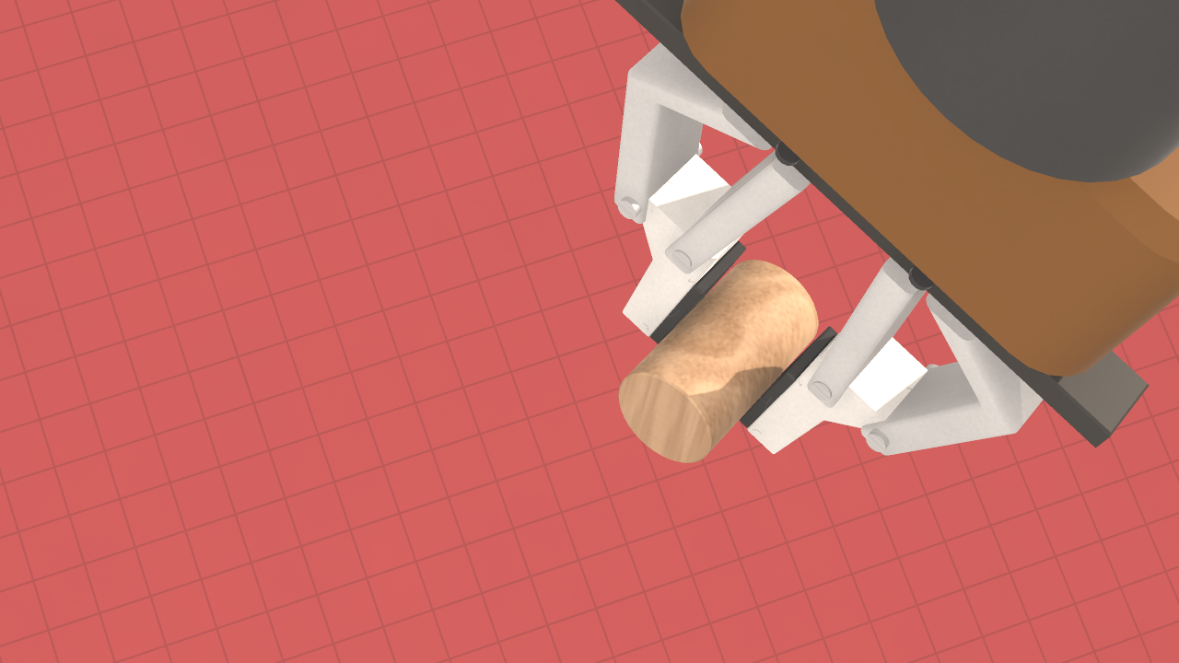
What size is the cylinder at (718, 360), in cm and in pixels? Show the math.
True span ≈ 4.9 cm
Edges: (642, 441), (795, 278)
Apparent span = √((795 − 642)² + (441 − 278)²) = 224 px
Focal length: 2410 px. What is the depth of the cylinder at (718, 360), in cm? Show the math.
Distance from the camera = focal length × true span / apparent span = 2410 × 4.9 / 224 = 52.7 cm
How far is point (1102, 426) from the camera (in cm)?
44.8
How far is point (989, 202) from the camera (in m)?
0.422
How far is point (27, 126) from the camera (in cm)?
147.4
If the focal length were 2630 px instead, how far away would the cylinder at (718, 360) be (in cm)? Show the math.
Distance from the camera = focal length × true span / apparent span = 2630 × 4.9 / 224 = 57.5 cm
